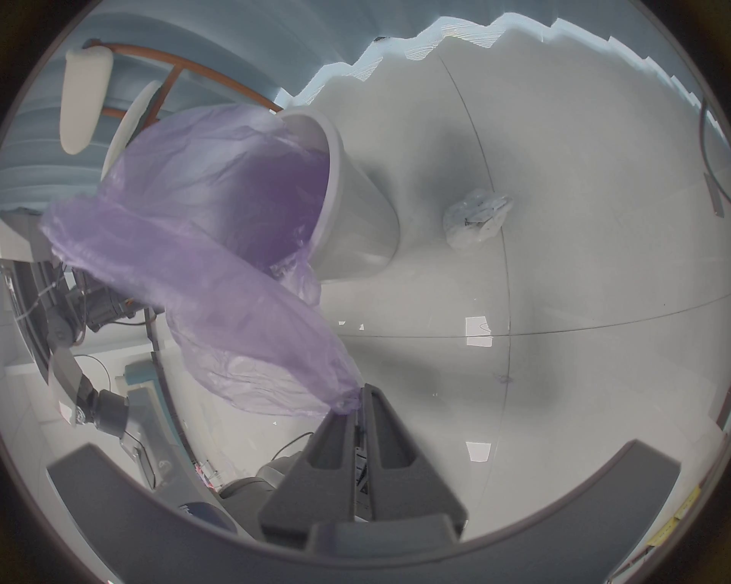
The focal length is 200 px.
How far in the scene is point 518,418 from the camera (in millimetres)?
263

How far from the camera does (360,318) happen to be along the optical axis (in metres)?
0.406

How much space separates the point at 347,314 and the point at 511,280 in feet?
1.047

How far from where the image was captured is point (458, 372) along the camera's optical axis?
0.318m

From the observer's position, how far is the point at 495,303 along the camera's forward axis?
0.286m

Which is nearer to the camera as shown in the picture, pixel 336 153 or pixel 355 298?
pixel 336 153

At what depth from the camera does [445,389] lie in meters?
0.330

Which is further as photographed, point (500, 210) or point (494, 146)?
point (494, 146)

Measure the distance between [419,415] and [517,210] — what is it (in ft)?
1.376

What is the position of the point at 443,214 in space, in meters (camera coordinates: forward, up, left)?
(0.315, 0.135, -0.137)

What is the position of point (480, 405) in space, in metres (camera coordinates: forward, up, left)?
(0.299, -0.207, -0.212)

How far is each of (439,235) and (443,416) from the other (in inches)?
13.49

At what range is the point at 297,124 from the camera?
0.170 metres

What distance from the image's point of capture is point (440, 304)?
330 millimetres

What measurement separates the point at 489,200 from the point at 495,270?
0.117m

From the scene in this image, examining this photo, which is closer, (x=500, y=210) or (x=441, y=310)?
(x=500, y=210)

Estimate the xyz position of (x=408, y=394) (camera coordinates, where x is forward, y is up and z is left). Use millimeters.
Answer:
(365, -206, -88)

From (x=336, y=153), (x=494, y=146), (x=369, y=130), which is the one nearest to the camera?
(x=336, y=153)

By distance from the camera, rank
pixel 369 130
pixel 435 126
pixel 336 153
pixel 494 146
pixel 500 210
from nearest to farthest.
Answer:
pixel 336 153 → pixel 500 210 → pixel 494 146 → pixel 435 126 → pixel 369 130

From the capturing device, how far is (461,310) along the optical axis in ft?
1.028

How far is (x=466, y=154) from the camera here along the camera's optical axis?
282mm

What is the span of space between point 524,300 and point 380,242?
0.814 ft

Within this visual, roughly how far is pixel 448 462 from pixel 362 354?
12.31 inches
